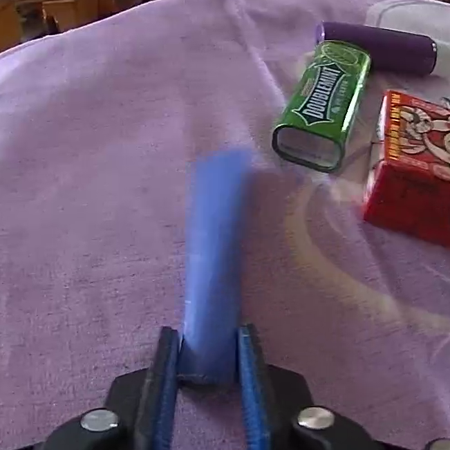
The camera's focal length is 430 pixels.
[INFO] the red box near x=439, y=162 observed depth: 13.7 cm
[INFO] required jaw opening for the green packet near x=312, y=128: 2.8 cm
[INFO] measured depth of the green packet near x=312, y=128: 16.5 cm
